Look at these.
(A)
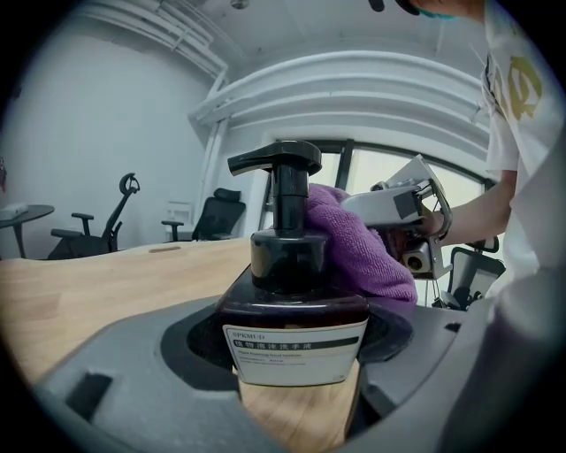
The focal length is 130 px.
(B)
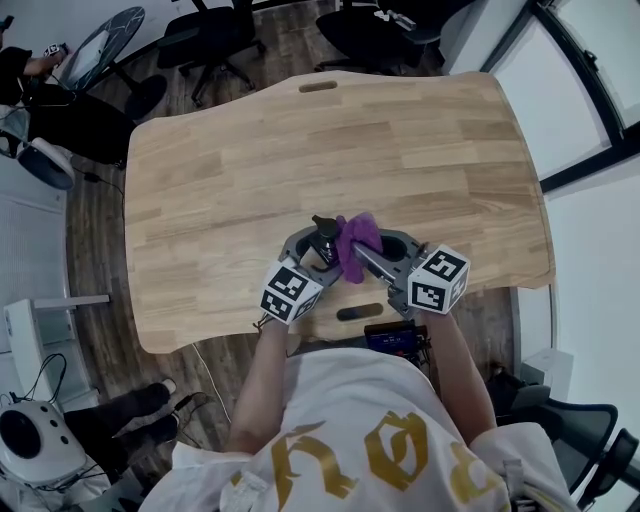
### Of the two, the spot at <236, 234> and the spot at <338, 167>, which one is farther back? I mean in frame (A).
the spot at <236, 234>

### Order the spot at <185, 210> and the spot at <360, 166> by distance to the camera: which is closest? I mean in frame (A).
the spot at <360, 166>

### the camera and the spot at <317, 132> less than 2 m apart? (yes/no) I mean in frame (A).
yes

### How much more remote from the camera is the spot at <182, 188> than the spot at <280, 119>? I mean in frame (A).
0.31 m

